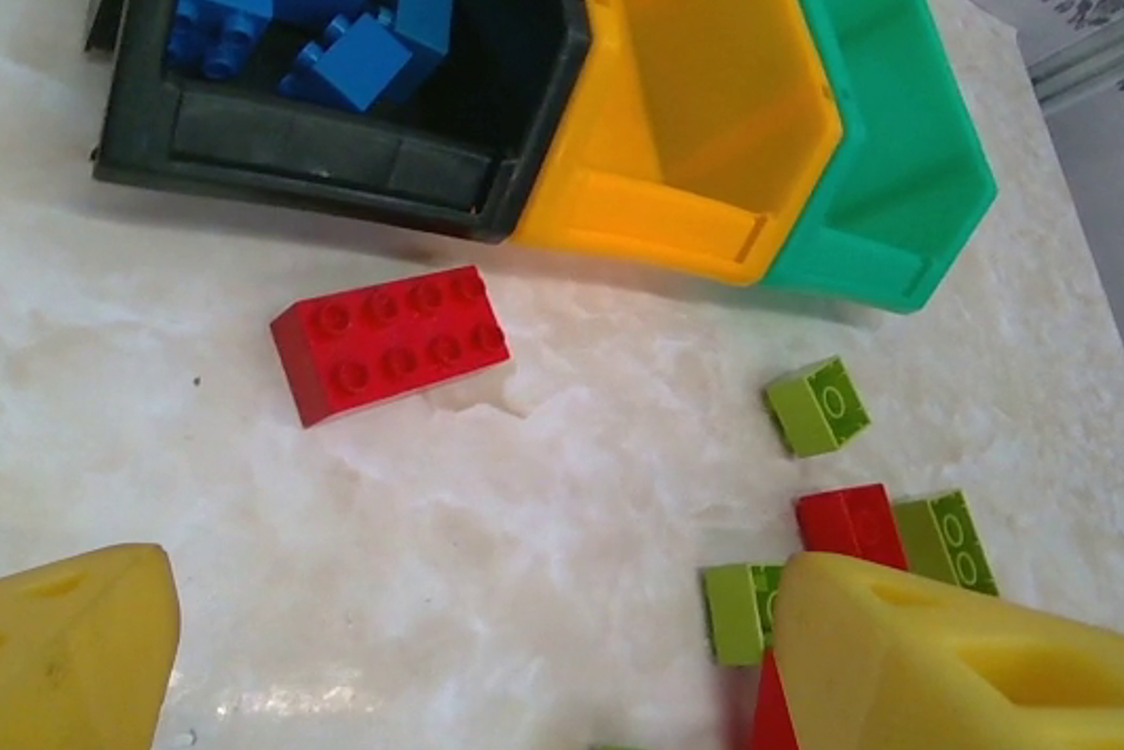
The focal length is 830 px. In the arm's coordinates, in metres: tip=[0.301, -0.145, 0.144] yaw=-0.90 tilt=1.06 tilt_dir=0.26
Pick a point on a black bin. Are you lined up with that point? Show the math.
Black bin: at (448, 163)
Going straight down, the gripper lands at: (143, 649)
Offset right in the image ~ 0.049 m
Offset up in the image ~ 0.127 m
Image right, in the arm's axes = (cos(yaw), sin(yaw)) = (cos(-0.90), sin(-0.90)) = (0.622, -0.783)
Image up, in the arm's axes = (-sin(yaw), cos(yaw)) = (0.783, 0.622)
Move = offset right * image right + offset up * image up = 0.049 * (0.622, -0.783) + 0.127 * (0.783, 0.622) = (0.130, 0.041) m
Target = tip + move = (0.301, -0.145) + (0.130, 0.041) = (0.431, -0.104) m
Length of the move = sqrt(0.130**2 + 0.041**2) = 0.136 m
Lined up (within 0.02 m)? 0.136 >= 0.02, so no
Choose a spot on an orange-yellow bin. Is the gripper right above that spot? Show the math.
Orange-yellow bin: at (698, 134)
Going straight down, the gripper lands at: (143, 649)
Offset right in the image ~ 0.179 m
Offset up in the image ~ 0.204 m
Image right, in the arm's axes = (cos(yaw), sin(yaw)) = (cos(-0.90), sin(-0.90)) = (0.622, -0.783)
Image up, in the arm's axes = (-sin(yaw), cos(yaw)) = (0.783, 0.622)
Move = offset right * image right + offset up * image up = 0.179 * (0.622, -0.783) + 0.204 * (0.783, 0.622) = (0.271, -0.013) m
Target = tip + move = (0.301, -0.145) + (0.271, -0.013) = (0.572, -0.158) m
Length of the move = sqrt(0.271**2 + (-0.013)**2) = 0.271 m
Lined up (within 0.02 m)? 0.271 >= 0.02, so no
